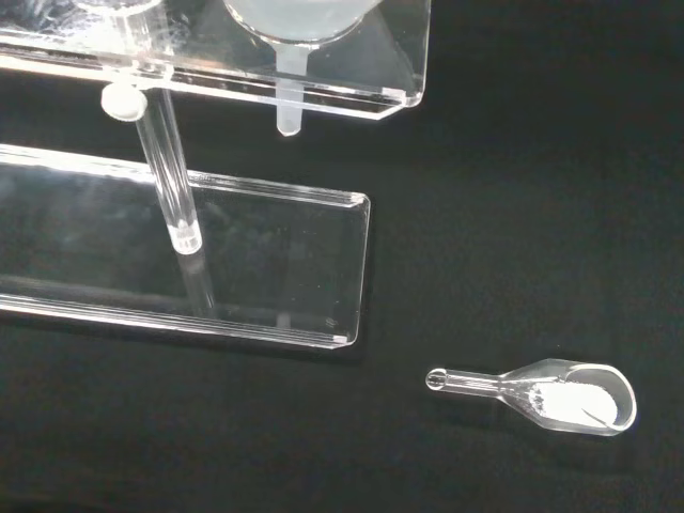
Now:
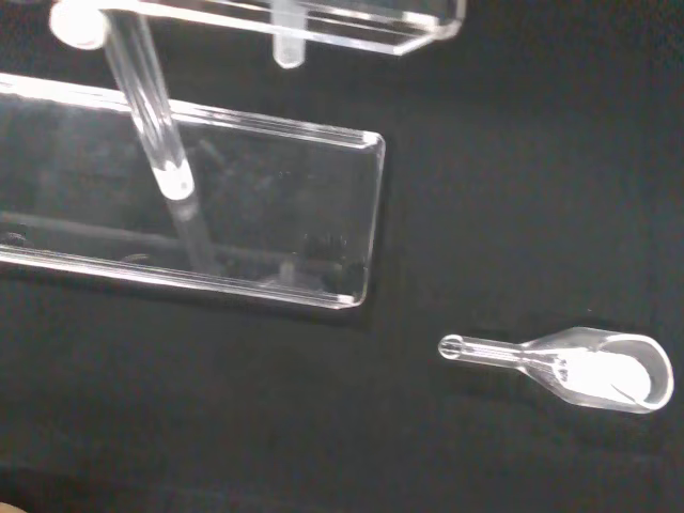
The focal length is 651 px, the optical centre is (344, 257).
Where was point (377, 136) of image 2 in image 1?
[363, 196]
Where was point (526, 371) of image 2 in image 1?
[504, 400]
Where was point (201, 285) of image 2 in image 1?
[208, 330]
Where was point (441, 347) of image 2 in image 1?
[428, 380]
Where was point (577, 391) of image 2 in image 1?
[551, 418]
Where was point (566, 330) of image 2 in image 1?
[539, 362]
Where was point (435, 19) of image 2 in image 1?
[405, 92]
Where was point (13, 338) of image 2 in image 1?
[38, 382]
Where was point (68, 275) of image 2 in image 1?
[89, 324]
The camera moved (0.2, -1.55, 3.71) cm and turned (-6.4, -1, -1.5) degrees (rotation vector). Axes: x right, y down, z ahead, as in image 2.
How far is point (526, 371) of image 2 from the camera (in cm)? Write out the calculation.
Same point in image 1: (504, 400)
Lens distortion: small
Corrected for the turn = (504, 400) rotated by (6.4, 1, 1.5) degrees = (510, 330)
Disparity in y = 330 - 371 = -41 px
Pixels from centre = 330 - 257 = 73 px
Depth = (focal length · move down - pixels from centre · move ahead) / disparity = (651 · (-1.55) - 73 · 3.71) / (-41) = (-1009.05 - 270.83) / (-41) = -1279.88 / (-41) = 31.2 cm
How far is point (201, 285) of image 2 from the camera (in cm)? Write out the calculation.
Same point in image 1: (208, 330)
Lens distortion: small
Corrected for the turn = (208, 330) rotated by (6.4, 1, 1.5) degrees = (220, 253)
Disparity in y = 253 - 285 = -32 px
Pixels from centre = 253 - 257 = -4 px
Depth = (focal length · move down - pixels from centre · move ahead) / disparity = (651 · (-1.55) - (-4) · 3.71) / (-32) = (-1009.05 - (-14.84)) / (-32) = -994.21 / (-32) = 31.1 cm
